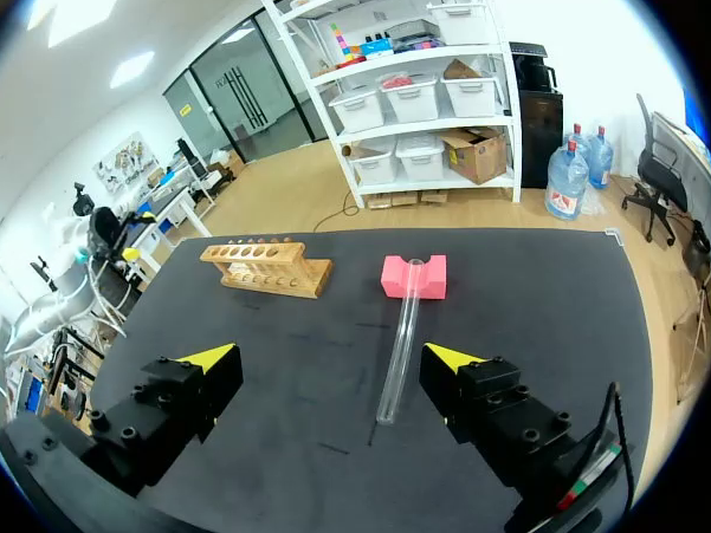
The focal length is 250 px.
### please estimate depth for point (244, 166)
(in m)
About 3.86 meters from the camera.

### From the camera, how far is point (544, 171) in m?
1.24 meters.

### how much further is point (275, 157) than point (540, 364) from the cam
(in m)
Something like 3.39 meters.

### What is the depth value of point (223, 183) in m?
Somewhere near 3.57 meters.

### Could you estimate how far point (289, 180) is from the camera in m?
The depth is 2.71 meters.

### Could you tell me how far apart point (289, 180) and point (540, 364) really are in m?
Just about 2.90 meters.

